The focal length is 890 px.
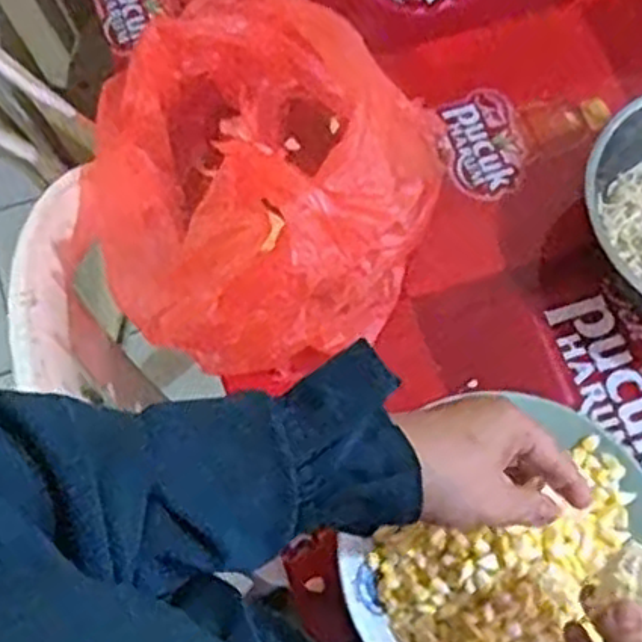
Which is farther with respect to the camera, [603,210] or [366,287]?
[603,210]

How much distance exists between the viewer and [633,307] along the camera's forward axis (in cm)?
65.8

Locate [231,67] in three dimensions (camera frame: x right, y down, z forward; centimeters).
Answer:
(-6.5, -18.3, 66.4)

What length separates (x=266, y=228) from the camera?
492 millimetres

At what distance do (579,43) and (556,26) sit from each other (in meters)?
0.025

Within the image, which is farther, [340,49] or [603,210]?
[603,210]

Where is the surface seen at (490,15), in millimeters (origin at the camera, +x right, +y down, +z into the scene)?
(144, -257, 776)

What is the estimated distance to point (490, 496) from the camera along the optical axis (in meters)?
0.429

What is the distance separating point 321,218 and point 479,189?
26.4 centimetres

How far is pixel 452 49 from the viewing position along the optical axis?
764mm

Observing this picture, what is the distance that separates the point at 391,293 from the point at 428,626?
0.229 metres

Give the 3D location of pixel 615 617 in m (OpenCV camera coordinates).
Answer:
(0.147, 0.147, 0.436)

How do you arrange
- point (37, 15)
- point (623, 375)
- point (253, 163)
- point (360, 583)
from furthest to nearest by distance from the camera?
point (37, 15) → point (623, 375) → point (360, 583) → point (253, 163)

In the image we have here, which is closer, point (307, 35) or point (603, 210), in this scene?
point (307, 35)

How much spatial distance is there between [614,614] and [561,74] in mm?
478

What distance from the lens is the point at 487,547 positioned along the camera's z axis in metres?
0.529

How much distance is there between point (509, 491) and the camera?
432 mm

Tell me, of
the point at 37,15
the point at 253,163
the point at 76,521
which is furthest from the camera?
the point at 37,15

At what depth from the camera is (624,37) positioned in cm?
77.0

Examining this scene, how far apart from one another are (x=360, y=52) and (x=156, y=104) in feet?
0.520

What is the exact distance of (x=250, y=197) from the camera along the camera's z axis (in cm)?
49.1

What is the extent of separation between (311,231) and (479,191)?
26.4 centimetres

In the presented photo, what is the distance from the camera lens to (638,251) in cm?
66.3
